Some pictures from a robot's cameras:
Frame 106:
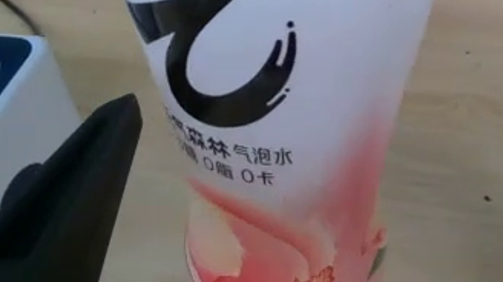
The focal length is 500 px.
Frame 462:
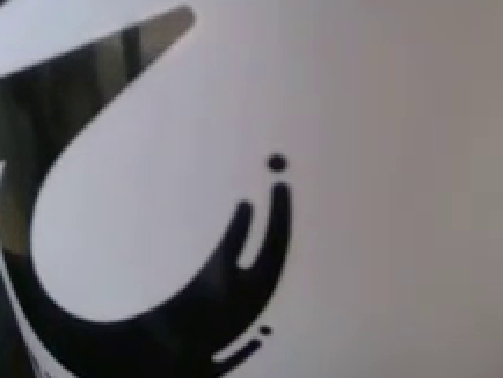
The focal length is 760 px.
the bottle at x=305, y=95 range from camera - 0.056m
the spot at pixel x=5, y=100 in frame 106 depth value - 0.194m
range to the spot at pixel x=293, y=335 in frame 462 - 0.066m
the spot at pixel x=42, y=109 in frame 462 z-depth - 0.061m
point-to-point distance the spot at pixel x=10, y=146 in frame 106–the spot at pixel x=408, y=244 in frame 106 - 0.161m
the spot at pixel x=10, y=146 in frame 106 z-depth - 0.200m
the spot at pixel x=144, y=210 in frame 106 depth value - 0.224m
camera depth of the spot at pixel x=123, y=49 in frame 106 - 0.329m
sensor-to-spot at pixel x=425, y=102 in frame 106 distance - 0.268m
